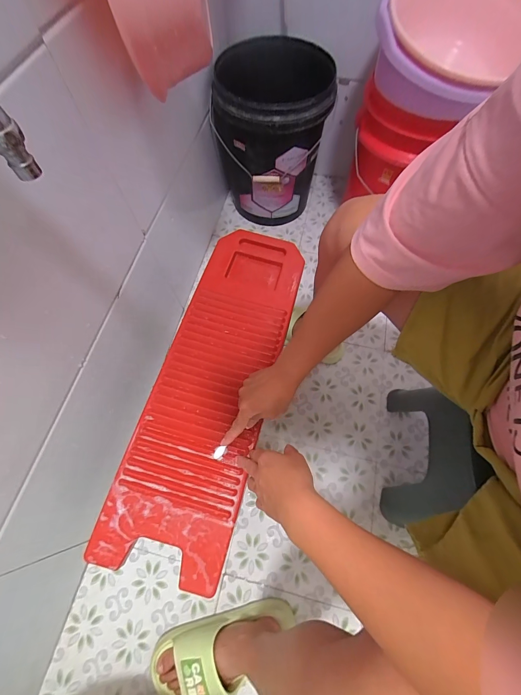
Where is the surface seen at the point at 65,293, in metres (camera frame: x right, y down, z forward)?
(-0.304, -0.084, 0.444)

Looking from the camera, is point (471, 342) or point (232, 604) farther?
point (232, 604)

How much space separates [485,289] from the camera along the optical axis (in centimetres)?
33.1

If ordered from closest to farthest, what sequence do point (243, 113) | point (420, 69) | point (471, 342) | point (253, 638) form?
1. point (471, 342)
2. point (253, 638)
3. point (420, 69)
4. point (243, 113)

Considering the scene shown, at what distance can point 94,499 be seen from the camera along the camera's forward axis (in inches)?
26.55

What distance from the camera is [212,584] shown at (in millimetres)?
412

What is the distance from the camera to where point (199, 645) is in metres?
0.53

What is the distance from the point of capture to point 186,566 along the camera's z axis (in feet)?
1.36

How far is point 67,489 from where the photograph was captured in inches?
25.21

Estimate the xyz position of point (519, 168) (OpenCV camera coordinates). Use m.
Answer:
(0.166, -0.115, 0.184)

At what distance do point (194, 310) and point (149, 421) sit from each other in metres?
0.22

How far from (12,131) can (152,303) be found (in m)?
0.65

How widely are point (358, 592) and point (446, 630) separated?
6.0cm

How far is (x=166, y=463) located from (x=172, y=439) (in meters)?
0.04

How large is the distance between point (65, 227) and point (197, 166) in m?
0.65

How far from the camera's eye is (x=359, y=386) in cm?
78.0

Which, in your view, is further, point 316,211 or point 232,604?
point 316,211

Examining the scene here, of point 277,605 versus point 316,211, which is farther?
point 316,211

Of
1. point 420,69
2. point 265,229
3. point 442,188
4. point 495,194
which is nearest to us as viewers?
point 495,194

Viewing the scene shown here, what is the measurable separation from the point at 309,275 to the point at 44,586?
987 millimetres

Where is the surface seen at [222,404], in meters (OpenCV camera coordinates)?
(-0.065, 0.098, 0.489)

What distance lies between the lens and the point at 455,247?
0.24 m

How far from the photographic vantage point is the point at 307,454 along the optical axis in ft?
2.35
